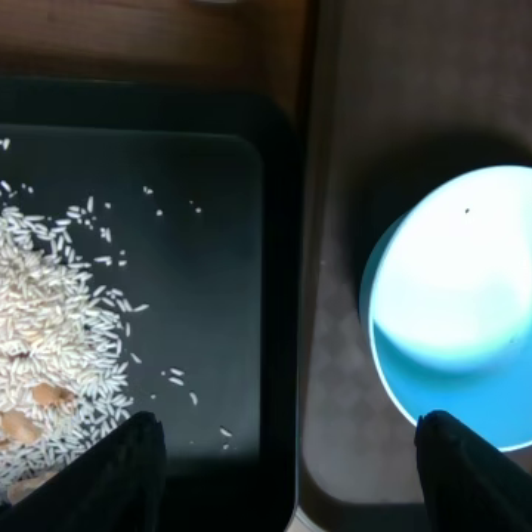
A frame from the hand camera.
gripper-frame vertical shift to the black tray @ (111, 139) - 0.031m up
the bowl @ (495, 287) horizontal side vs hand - right
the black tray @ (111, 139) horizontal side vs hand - left
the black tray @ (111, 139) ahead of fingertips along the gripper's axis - 0.137m
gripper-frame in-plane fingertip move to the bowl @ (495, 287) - 0.107m right and 0.046m down
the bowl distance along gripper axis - 0.146m
